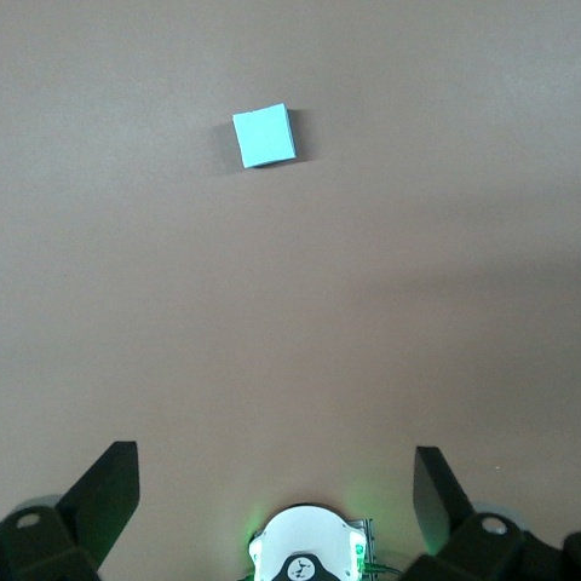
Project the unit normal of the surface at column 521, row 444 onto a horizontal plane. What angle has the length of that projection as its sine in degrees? 0
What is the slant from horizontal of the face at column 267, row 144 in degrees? 7
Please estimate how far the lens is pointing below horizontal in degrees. 75
